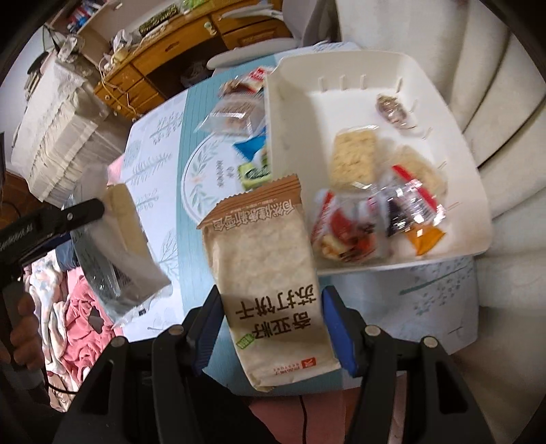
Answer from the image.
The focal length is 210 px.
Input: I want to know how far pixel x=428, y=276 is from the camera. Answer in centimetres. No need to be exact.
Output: Approximately 21 cm.
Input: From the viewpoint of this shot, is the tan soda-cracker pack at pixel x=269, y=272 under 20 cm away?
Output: Yes.
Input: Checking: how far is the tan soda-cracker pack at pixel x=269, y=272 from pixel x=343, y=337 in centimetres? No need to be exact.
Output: Close to 5 cm.
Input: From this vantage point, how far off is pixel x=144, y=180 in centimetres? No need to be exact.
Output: 38 cm.
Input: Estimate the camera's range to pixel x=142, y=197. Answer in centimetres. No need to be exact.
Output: Around 37 cm.
